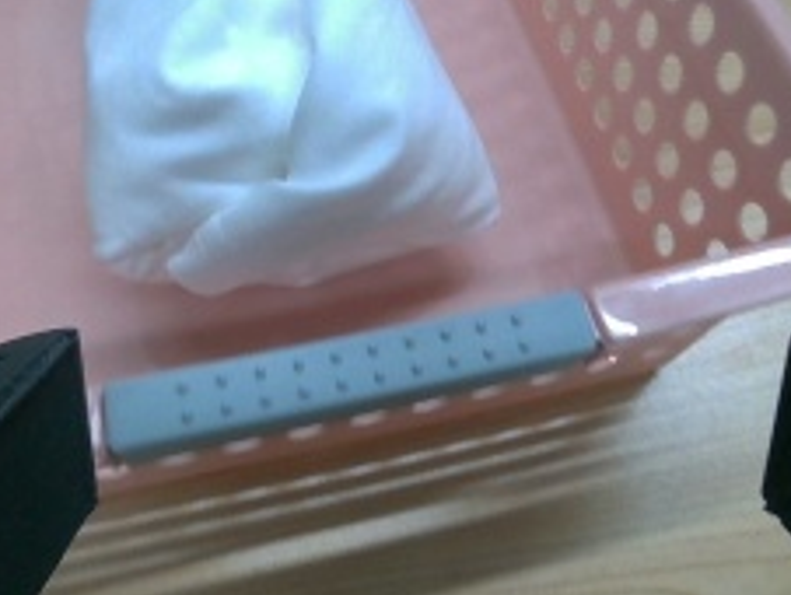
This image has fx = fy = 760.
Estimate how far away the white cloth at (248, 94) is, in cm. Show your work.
Actual size: about 8.2 cm
Endpoints: (89, 94), (453, 94)
Size in pixels = 453 - 89 = 364 px
Depth = focal length * actual size / size in pixels = 760 * 8.2 / 364 = 17.1 cm
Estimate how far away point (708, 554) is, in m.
0.192
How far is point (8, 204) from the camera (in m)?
0.226
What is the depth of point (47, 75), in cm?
24.7
